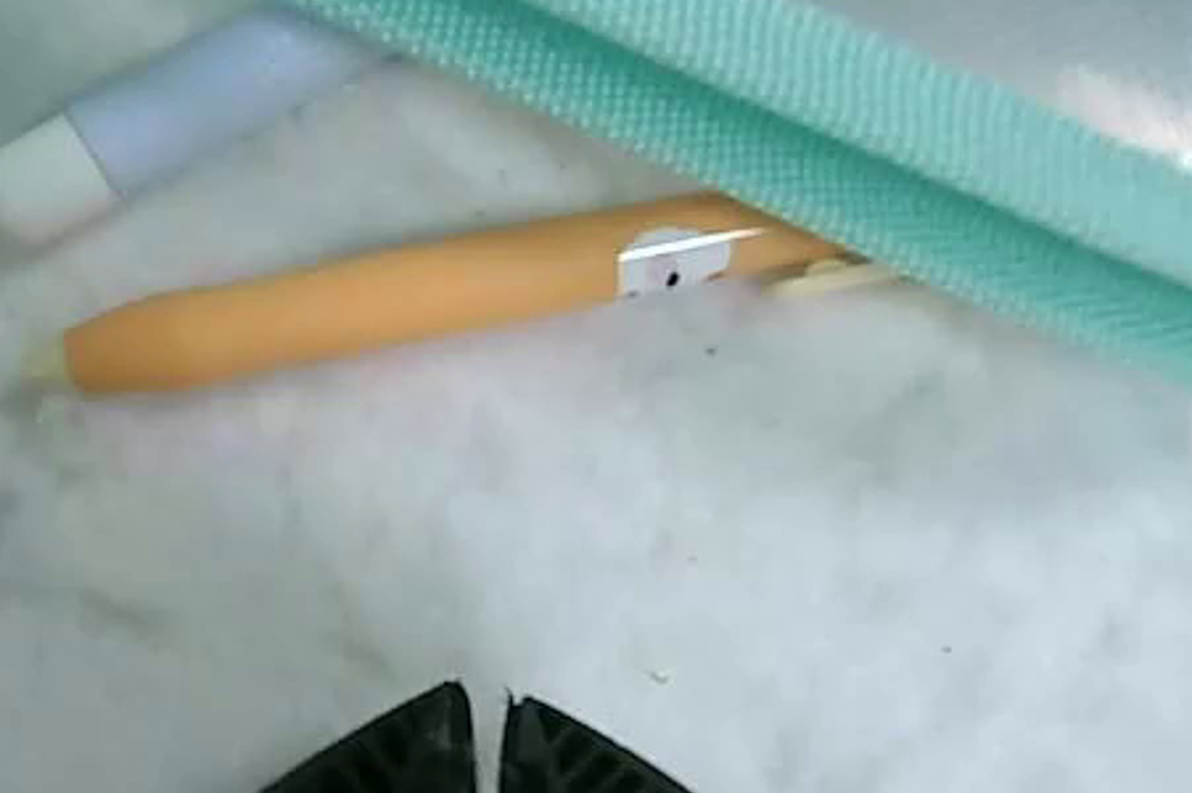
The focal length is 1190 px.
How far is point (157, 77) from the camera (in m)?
0.14
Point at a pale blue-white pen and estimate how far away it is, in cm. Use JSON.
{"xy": [162, 120], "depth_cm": 13.8}
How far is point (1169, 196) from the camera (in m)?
0.12
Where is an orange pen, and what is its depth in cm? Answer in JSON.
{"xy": [400, 294], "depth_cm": 13.5}
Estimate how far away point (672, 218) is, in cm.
13.9
